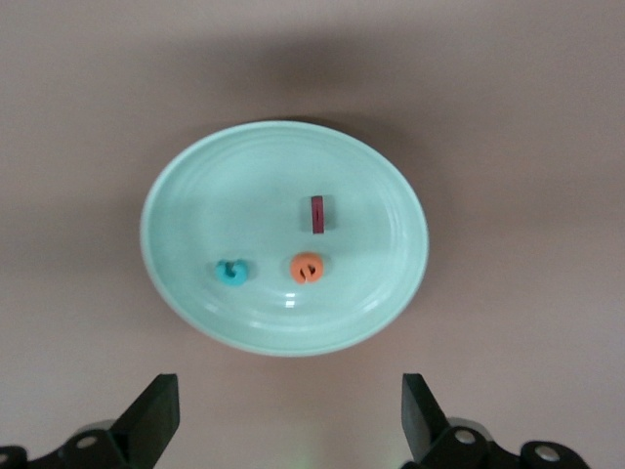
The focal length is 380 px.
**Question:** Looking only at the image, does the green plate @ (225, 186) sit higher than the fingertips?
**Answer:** yes

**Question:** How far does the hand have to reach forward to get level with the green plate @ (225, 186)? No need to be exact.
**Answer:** 10 centimeters

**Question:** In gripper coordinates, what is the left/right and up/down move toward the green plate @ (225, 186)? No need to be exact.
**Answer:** 5 centimeters left and 9 centimeters up

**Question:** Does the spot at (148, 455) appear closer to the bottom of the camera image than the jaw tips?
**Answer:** yes

